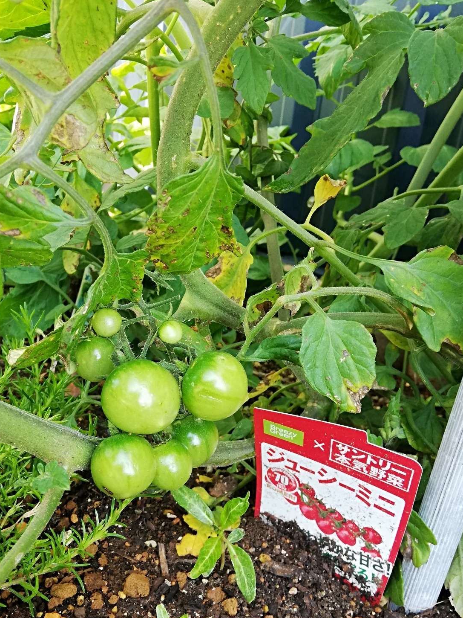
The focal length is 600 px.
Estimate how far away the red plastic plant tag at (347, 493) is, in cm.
31.0
